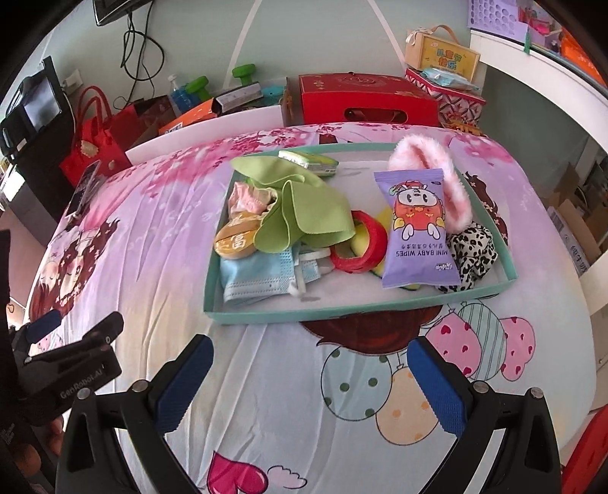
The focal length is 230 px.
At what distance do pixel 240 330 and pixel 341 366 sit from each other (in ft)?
0.301

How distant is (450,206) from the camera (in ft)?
0.568

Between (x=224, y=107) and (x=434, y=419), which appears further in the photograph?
(x=224, y=107)

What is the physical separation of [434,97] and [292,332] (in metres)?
0.649

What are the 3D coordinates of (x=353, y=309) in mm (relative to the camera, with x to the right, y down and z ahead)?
(34, 31, 171)

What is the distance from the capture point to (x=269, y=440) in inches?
5.65

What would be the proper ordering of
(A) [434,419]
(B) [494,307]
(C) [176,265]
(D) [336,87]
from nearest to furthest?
(A) [434,419], (B) [494,307], (C) [176,265], (D) [336,87]

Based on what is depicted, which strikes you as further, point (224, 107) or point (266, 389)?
point (224, 107)

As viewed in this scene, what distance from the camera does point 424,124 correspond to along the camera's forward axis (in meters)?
0.437

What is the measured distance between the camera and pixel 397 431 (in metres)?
0.137

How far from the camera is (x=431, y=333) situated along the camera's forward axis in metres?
0.175

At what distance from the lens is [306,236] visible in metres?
0.196

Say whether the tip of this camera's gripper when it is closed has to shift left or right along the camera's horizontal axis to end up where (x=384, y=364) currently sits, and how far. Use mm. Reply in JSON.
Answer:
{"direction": "right", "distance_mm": 60}

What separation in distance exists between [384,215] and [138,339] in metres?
0.281

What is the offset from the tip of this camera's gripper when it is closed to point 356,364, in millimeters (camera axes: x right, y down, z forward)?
(37, 39, 42)

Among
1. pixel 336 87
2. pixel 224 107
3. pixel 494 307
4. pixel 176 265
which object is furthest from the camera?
pixel 336 87

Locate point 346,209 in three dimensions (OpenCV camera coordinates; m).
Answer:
(0.032, -0.049, 0.187)

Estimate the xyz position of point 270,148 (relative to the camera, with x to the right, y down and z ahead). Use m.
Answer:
(-0.062, -0.198, 0.347)

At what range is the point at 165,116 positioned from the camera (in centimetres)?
53.4

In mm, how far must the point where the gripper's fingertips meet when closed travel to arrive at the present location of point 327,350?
61

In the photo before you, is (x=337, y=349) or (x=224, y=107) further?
(x=224, y=107)

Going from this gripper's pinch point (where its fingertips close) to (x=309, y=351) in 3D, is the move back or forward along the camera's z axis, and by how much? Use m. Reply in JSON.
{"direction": "forward", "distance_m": 0.052}

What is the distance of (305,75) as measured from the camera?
51.1 centimetres

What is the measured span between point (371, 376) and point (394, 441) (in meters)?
0.059

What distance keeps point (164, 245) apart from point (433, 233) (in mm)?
293

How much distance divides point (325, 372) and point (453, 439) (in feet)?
0.417

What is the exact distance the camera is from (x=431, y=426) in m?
0.134
